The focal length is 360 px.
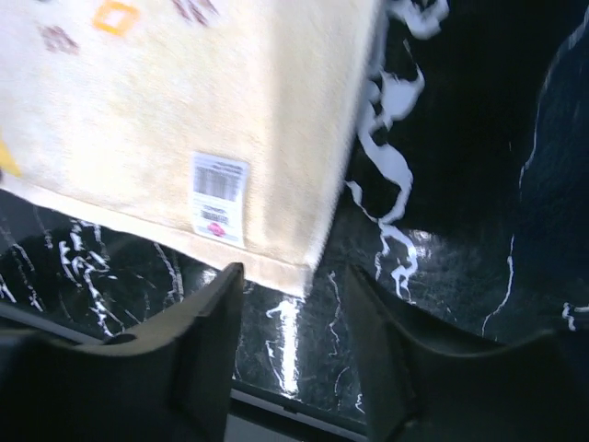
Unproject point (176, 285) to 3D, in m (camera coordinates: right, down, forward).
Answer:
(-0.080, 0.040, 0.237)

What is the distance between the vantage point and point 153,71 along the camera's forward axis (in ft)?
0.533

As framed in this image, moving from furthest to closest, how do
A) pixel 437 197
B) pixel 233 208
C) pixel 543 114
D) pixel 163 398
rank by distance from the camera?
pixel 233 208 → pixel 437 197 → pixel 543 114 → pixel 163 398

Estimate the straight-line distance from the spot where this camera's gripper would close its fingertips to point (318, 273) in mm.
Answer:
45

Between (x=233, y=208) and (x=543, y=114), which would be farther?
(x=233, y=208)

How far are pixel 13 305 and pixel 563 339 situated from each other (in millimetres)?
420

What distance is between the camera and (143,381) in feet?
0.174

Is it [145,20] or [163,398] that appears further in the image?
[145,20]

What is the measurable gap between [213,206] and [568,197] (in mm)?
153

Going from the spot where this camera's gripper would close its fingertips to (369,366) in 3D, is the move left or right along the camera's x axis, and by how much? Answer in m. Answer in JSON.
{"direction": "right", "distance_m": 0.022}

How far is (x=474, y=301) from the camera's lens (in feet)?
0.547

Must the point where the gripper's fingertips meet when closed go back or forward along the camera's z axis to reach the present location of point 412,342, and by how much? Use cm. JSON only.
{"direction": "back", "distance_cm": 7.9}

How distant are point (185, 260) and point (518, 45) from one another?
0.642 feet

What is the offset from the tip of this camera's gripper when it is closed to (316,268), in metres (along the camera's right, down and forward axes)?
(0.011, 0.004, 0.042)

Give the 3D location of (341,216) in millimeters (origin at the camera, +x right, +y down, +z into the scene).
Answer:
(21, -4, 173)

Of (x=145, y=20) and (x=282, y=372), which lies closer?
(x=145, y=20)

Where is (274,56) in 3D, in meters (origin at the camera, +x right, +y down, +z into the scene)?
(-0.009, -0.067, 0.143)

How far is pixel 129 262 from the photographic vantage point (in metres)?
0.245

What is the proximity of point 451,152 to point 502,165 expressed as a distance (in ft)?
0.064

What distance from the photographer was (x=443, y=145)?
143 millimetres

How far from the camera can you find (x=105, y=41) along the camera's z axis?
16.5cm

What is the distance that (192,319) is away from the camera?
8.8 centimetres

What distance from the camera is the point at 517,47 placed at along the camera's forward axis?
12.2 cm

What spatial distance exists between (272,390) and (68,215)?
0.610 feet

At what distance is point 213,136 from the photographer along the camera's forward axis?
167mm

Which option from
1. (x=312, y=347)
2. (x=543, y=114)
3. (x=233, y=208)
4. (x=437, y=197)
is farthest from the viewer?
(x=312, y=347)

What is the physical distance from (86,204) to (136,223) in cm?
3.6
